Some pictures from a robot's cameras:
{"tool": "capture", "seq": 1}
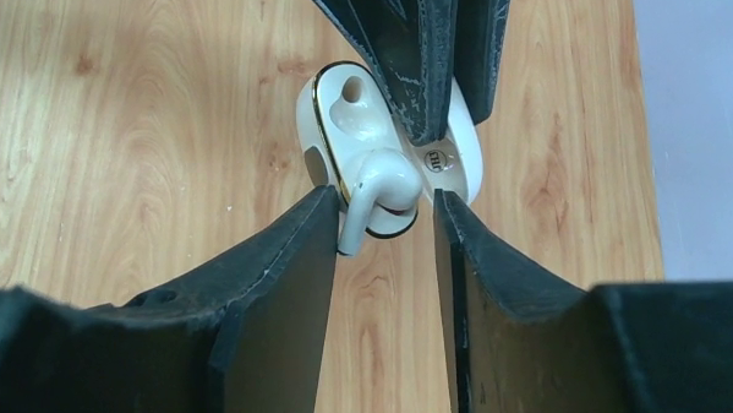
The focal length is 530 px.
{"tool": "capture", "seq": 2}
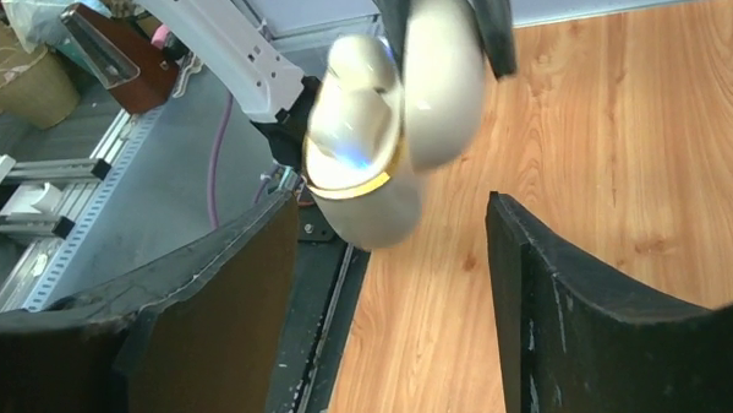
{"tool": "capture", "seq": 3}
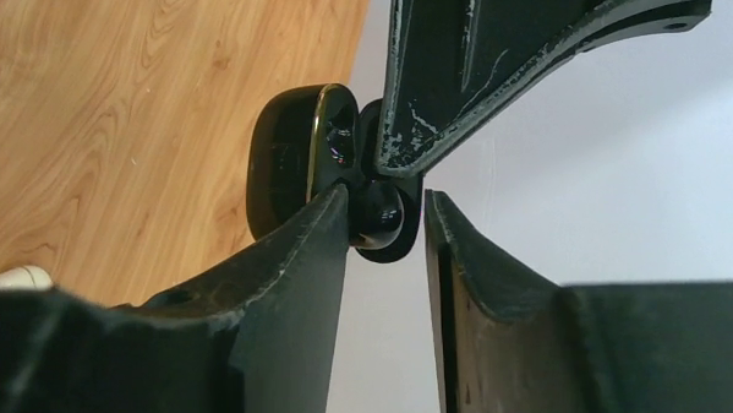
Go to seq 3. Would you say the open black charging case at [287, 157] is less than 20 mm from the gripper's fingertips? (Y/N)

N

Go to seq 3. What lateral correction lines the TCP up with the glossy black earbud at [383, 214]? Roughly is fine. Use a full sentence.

The off-center distance of the glossy black earbud at [383, 214] from the gripper centerline is 1 mm left.

